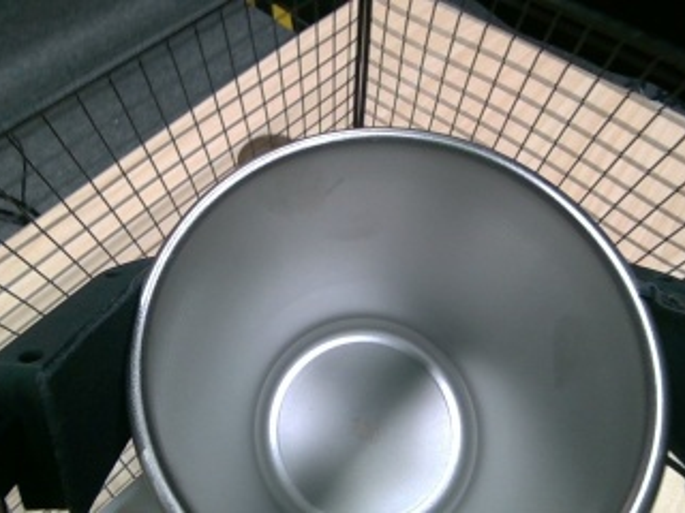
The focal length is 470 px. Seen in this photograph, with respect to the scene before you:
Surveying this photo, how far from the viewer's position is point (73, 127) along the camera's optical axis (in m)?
1.210

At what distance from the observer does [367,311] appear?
117 mm

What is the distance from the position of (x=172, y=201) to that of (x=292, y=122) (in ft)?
0.372

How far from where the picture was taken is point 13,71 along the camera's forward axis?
1428 mm

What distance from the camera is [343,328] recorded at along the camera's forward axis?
119mm

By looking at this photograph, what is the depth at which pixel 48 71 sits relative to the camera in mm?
1431

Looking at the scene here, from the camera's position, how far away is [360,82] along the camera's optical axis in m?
0.285

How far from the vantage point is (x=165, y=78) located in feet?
4.449

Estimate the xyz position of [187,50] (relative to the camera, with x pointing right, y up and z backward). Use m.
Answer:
(-0.475, 0.633, -1.415)

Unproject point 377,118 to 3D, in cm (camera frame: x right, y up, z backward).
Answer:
(3.0, 11.7, -39.5)

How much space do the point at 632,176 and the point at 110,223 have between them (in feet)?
1.256

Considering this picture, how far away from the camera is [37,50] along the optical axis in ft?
4.854

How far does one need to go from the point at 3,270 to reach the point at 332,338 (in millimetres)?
295

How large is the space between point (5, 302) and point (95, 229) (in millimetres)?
71
